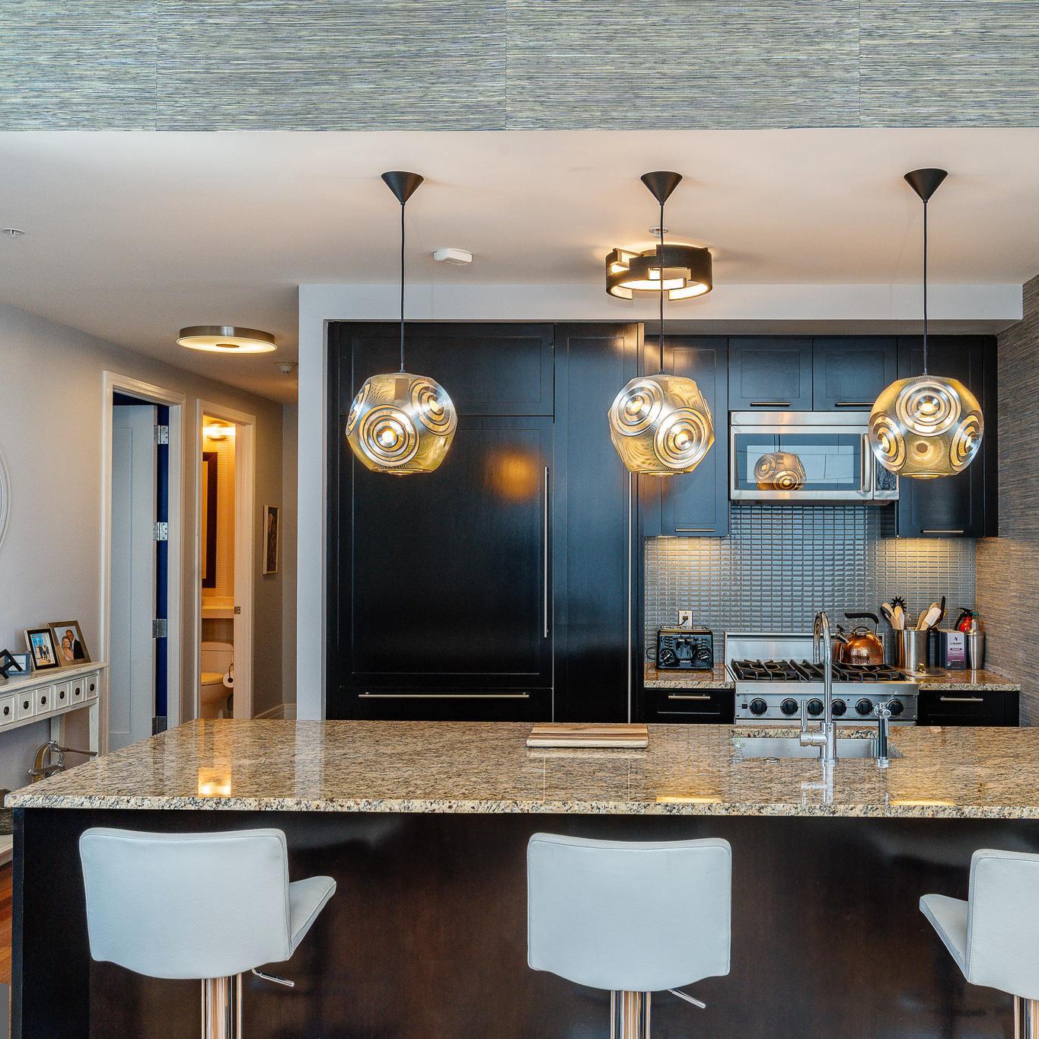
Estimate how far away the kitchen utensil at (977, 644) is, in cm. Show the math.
Edge pixels: (976, 617), (976, 670)
Real size ≈ 24.8 cm
Size in pixels = 670 − 617 = 53 px
Focal length ≈ 1040 px
Distance = focal length × real size ÷ size in pixels = 1040 × 24.8 ÷ 53 = 486.6 cm
